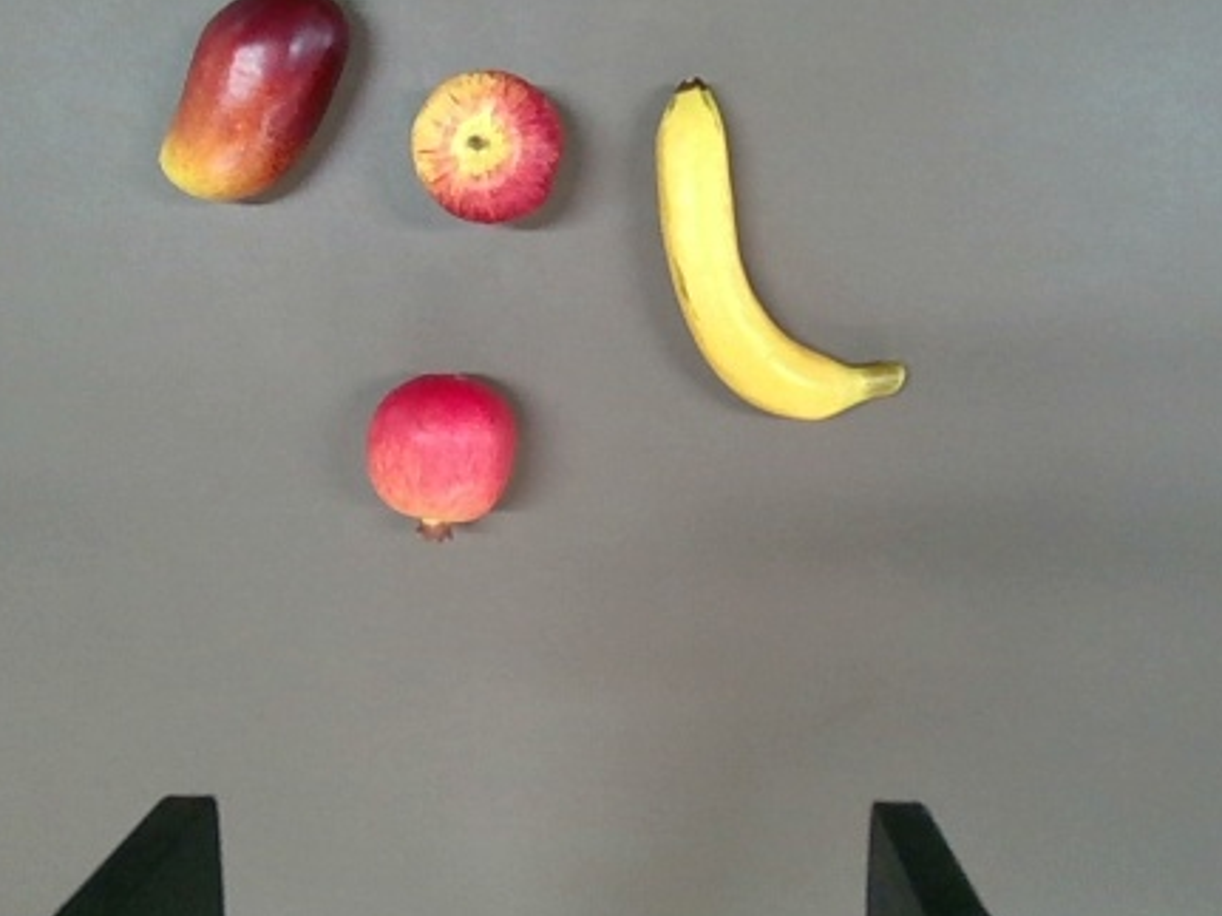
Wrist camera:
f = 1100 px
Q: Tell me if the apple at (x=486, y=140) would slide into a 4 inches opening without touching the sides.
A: Yes
